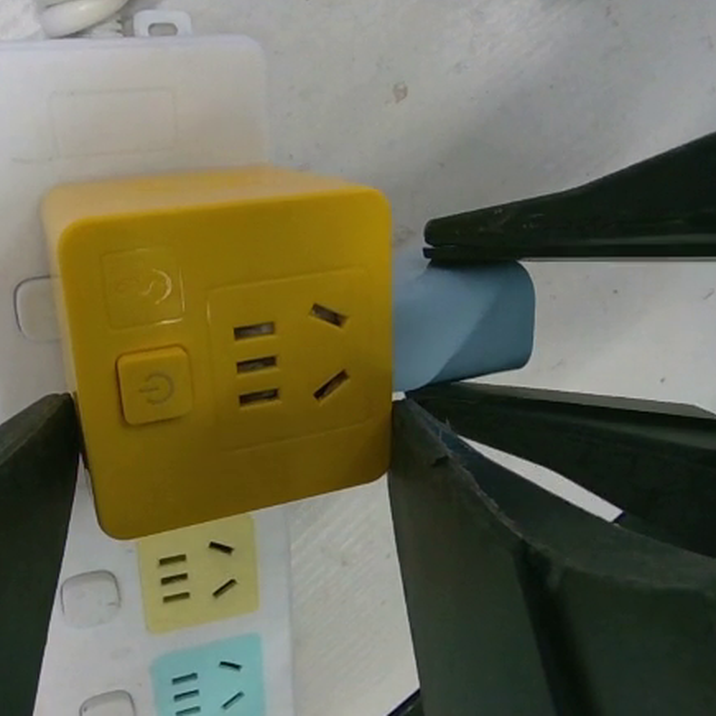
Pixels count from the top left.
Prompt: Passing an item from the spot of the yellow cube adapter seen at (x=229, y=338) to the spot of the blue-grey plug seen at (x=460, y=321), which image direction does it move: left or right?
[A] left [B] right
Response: [B]

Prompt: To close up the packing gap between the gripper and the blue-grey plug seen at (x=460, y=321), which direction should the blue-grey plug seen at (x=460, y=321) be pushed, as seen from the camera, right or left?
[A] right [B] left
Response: [B]

